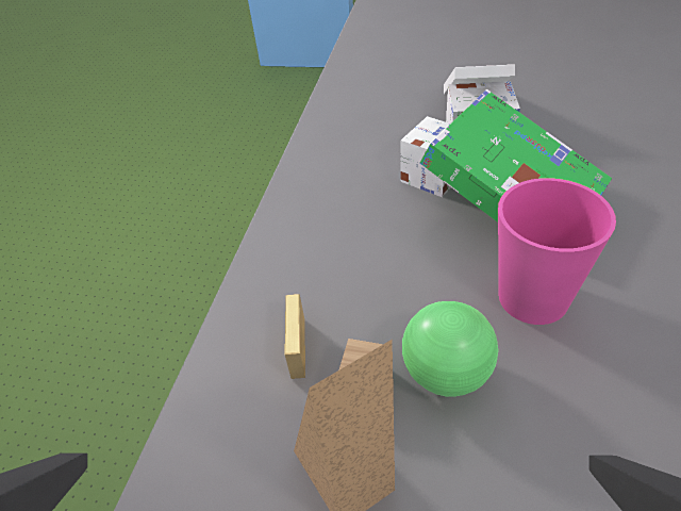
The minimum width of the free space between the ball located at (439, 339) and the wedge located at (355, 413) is 5.0 cm.
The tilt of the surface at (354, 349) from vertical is 90 degrees.
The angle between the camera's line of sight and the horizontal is 45 degrees.
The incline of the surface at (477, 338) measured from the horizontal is 36 degrees.
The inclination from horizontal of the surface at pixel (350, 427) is 90 degrees.
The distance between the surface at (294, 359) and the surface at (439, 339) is 10.9 cm.
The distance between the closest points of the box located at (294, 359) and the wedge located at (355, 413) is 4.6 cm.
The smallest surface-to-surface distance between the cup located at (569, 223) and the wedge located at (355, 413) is 15.2 cm.
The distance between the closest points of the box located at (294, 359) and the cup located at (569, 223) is 15.8 cm.
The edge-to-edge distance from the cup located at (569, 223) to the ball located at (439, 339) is 4.0 cm.
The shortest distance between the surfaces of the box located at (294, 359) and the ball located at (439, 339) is 7.3 cm.
